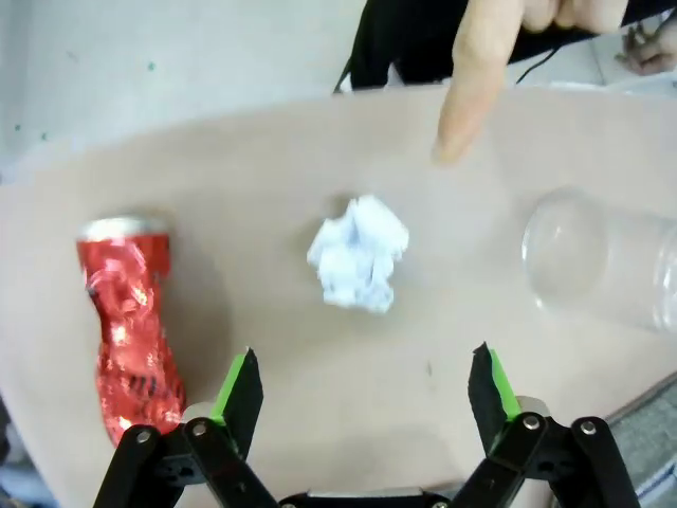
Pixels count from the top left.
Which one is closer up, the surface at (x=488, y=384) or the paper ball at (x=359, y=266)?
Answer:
The surface at (x=488, y=384) is nearer.
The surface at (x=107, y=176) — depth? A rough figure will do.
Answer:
The depth is 19 cm.
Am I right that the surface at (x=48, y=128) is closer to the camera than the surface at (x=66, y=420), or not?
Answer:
no
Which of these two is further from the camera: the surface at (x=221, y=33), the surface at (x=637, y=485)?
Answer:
The surface at (x=221, y=33) is the more distant one.
